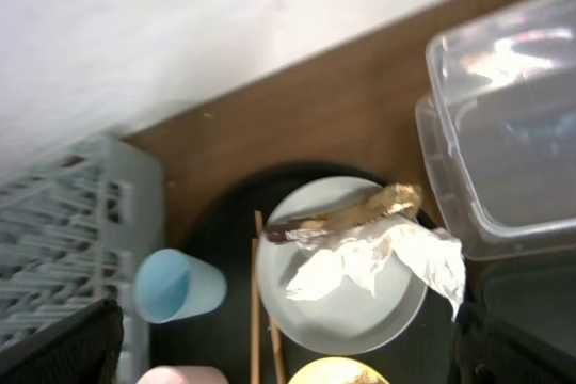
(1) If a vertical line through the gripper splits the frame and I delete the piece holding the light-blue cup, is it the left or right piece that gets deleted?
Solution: Left.
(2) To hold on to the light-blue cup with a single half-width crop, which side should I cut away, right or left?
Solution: Right.
